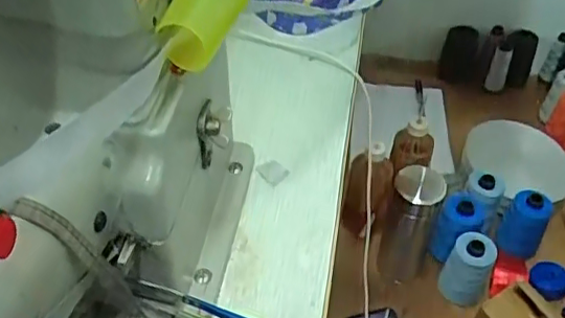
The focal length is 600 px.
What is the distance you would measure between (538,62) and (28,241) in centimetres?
93.5

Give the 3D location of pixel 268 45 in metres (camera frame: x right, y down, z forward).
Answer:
(-0.016, -0.127, 0.668)

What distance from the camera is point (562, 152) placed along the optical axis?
1.08 metres

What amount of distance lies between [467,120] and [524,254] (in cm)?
27.9

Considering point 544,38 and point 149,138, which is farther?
point 544,38

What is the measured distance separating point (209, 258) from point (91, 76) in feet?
0.66

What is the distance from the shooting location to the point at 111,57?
32.1 cm

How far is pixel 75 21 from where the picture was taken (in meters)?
0.30

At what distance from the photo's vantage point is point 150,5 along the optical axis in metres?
0.34

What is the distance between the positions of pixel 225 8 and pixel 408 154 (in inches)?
24.17

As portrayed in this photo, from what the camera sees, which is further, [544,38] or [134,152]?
[544,38]

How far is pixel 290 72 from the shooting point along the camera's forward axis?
27.19 inches

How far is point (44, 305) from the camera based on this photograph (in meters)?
0.31

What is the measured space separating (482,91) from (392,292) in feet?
1.29

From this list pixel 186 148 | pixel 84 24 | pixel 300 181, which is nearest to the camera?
pixel 84 24

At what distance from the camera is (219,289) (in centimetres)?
46.9

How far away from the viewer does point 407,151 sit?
36.36 inches

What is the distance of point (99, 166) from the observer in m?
0.35

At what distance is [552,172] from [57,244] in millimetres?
1020

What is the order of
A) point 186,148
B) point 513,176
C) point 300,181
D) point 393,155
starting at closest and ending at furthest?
point 186,148 → point 300,181 → point 393,155 → point 513,176

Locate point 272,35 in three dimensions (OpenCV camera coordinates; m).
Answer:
(-0.011, -0.136, 0.652)

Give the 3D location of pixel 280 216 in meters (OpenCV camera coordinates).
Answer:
(-0.001, 0.050, 0.519)

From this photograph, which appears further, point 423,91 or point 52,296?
point 423,91
